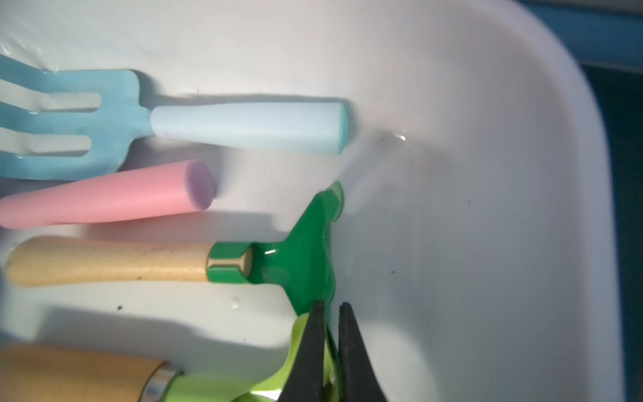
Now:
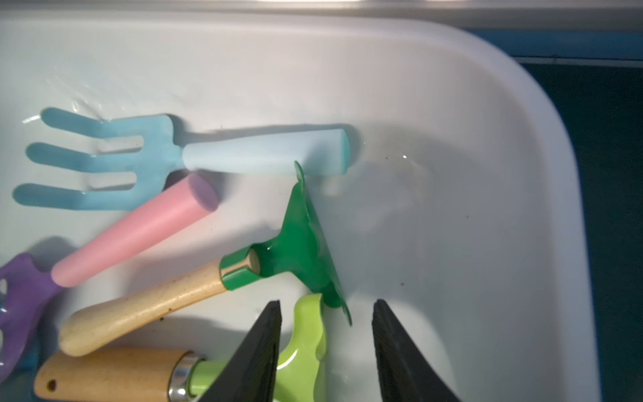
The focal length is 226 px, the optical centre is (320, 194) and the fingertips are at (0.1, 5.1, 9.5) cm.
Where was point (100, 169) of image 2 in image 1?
[43, 130]
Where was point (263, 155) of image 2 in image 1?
[249, 127]
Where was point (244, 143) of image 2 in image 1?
[226, 111]
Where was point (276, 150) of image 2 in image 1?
[265, 122]
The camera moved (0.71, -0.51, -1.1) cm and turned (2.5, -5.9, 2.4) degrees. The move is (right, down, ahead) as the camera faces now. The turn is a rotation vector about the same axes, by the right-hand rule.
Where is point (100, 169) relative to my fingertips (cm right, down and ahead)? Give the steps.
In image 1: (43, 130)
Lens distortion: small, but non-square pixels can throw off triangulation
Depth by eye ~ 15.9 cm
Right of the camera ~ -15.6 cm
Down from the camera ~ -1.6 cm
From the fingertips = (right, down, depth) - fingertips = (-15.6, -1.6, 15.9) - (0.1, 5.1, 9.5) = (-15.7, -6.7, 6.4) cm
Would the fingertips close on that exact spot? no
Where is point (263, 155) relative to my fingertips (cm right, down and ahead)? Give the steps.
In image 1: (249, 127)
Lens distortion: small
Without the rotation = (249, 127) rotated by (-2.5, 5.9, -2.4) degrees = (272, 142)
Parallax in y = 142 - 155 = -13 px
Pixels from centre = 142 - 194 = -52 px
Depth = (focal length * move down - pixels from centre * move ahead) / parallax = (226 * (-0.51) - (-52) * (-1.1)) / (-13) = (-115.26 - 57.2) / (-13) = -172.46 / (-13) = 13.3 cm
Right of the camera ~ -3.3 cm
Down from the camera ~ -2.1 cm
From the fingertips = (right, down, depth) - fingertips = (-3.3, -2.1, 13.3) - (0.1, 5.1, 9.5) = (-3.4, -7.2, 3.8) cm
Would the fingertips close on that exact spot? no
